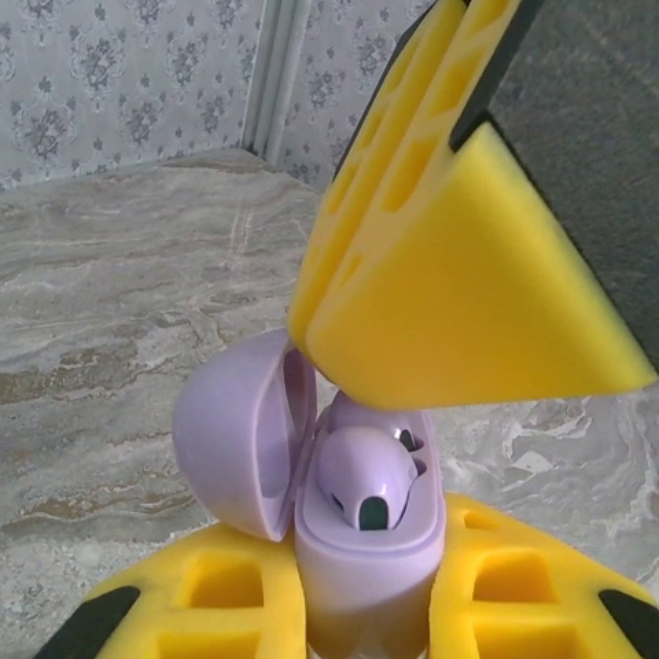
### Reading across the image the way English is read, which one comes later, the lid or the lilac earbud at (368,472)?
The lilac earbud

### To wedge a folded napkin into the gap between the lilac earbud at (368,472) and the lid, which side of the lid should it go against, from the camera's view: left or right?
Right

